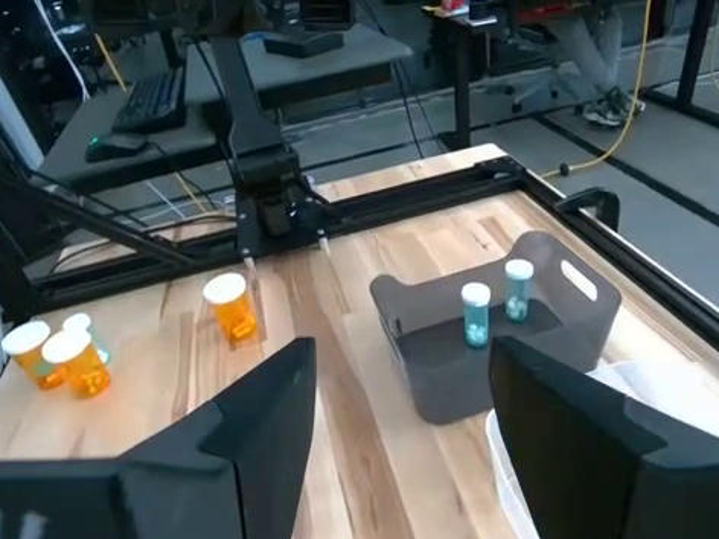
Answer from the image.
What's the range from the camera to the surface at x=139, y=271? Report lengths in metres. Roughly is fine. Leave out the unit.
0.68
Find the real distance, not the image one, between the surface at x=578, y=325 and the surface at x=587, y=127. Report lengths in metres. Roughly is fine. Leave out the unit.
2.77
Which has more distance from the camera: the surface at x=95, y=489 or the surface at x=587, y=127?
surface at x=587, y=127
Depth reading at the surface at x=578, y=325? Report lengths in metres. Roughly is fine. Leave out the unit.
0.40
Estimate the camera's range to the surface at x=613, y=227. Report lengths in metres. Roughly is fine. Leave out the unit.
0.63
